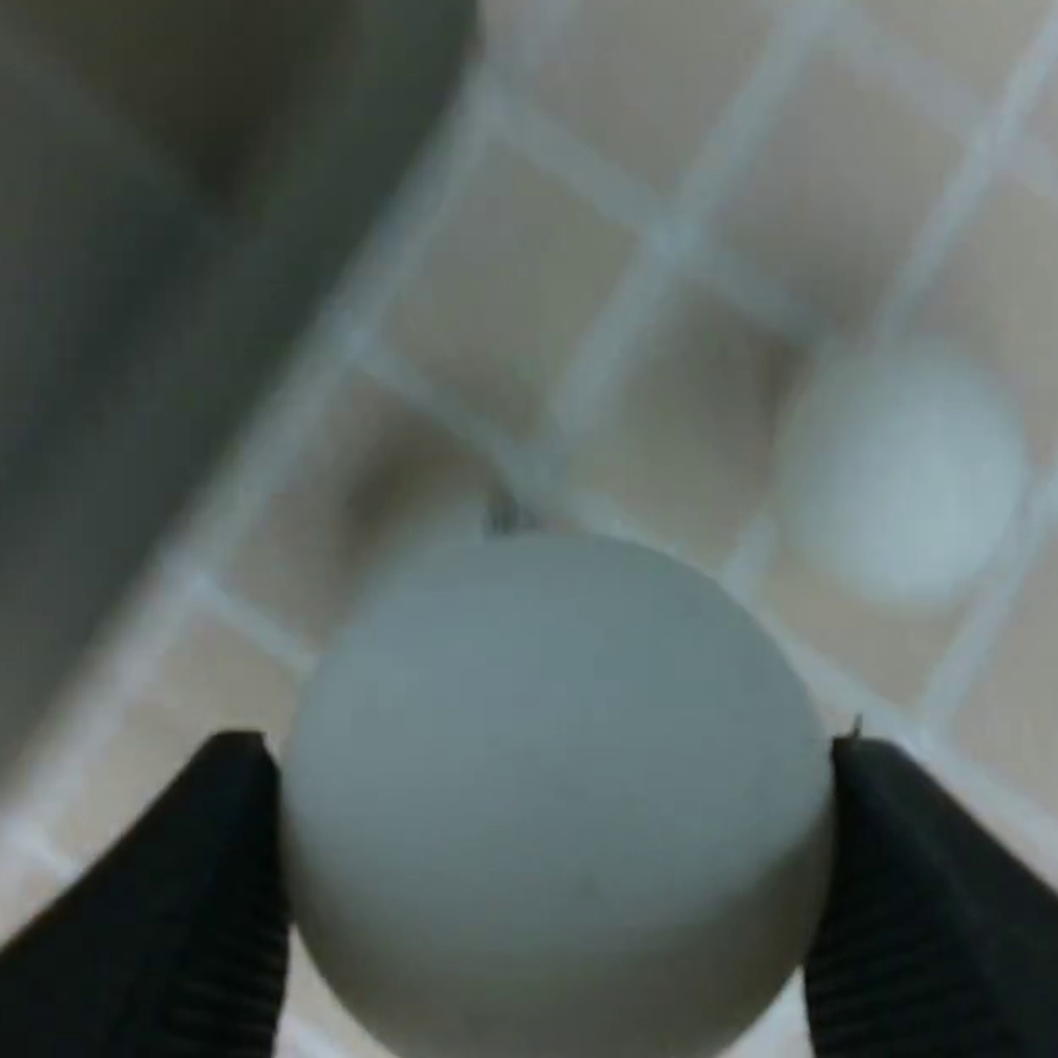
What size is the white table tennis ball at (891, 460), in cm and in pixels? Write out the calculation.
Real span ≈ 4.4 cm
Endpoints: (789, 400), (1008, 530)
Span in the image = √((1008 - 789)² + (530 - 400)²) = 255 px
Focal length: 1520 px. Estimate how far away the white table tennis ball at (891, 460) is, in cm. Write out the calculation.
Depth = focal length × real span / span in the image = 1520 × 4.4 / 255 = 26.2 cm
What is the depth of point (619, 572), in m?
0.111
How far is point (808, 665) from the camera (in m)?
0.268
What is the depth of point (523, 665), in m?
0.102
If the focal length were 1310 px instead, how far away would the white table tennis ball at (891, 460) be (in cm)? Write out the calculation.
Depth = focal length × real span / span in the image = 1310 × 4.4 / 255 = 22.6 cm
